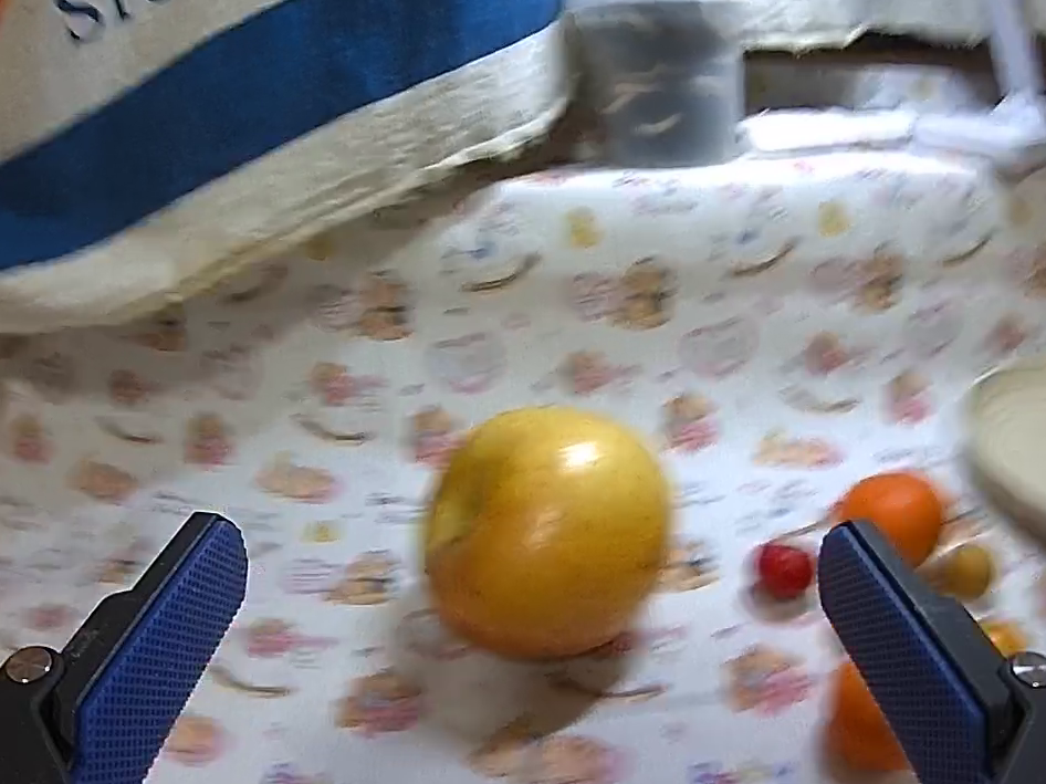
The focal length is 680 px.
When the large orange at [902, 504] is spotted after the big yellow fruit at [552, 504] during a straight side-to-side glance across the photo, toward which side, right or left, is the glance moving?
Right

If this picture were rotated 180 degrees, would the large orange at [902, 504] end up to the right or left of the big yellow fruit at [552, 504]?
Left

